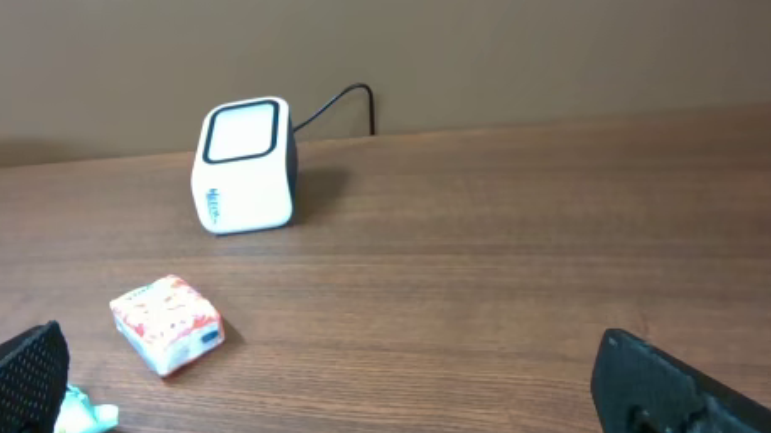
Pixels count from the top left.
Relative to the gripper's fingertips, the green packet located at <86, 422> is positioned fourteen centimetres left, nineteen centimetres down and fourteen centimetres forward.
